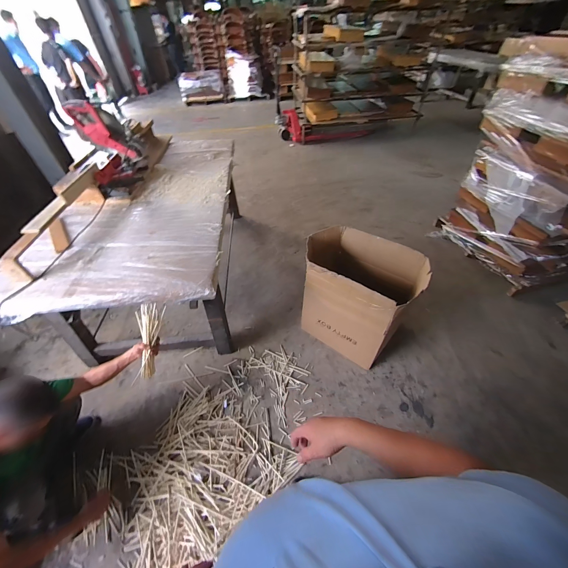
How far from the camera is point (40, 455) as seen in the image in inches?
41.24

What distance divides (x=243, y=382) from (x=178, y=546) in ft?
2.47

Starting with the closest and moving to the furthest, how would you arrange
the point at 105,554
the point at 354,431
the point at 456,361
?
the point at 354,431
the point at 105,554
the point at 456,361

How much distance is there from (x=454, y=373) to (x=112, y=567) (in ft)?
6.50

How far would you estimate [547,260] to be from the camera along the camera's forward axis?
5.836 feet

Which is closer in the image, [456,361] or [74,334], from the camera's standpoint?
[74,334]

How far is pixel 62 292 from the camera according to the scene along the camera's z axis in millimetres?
1093

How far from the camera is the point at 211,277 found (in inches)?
45.67

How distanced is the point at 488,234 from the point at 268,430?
2.27 m

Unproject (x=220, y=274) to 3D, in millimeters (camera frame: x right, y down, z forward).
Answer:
(-529, -76, 2164)

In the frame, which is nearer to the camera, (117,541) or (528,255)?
(117,541)

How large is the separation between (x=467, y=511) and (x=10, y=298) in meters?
1.55

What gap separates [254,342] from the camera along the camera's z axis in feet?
5.95

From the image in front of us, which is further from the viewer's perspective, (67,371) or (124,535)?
(67,371)

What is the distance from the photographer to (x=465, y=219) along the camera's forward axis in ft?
7.74

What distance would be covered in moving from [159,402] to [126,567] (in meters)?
0.68

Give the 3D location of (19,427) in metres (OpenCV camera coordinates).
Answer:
(-0.950, 0.515, 0.927)

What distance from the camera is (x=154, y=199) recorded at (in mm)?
1677

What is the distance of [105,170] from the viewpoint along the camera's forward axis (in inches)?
64.91

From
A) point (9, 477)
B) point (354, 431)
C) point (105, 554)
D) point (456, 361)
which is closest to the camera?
point (354, 431)

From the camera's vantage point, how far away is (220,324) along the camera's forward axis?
1557 mm

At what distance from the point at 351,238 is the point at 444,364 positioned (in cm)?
99.4

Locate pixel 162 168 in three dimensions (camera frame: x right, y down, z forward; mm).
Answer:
(-925, -873, 1961)
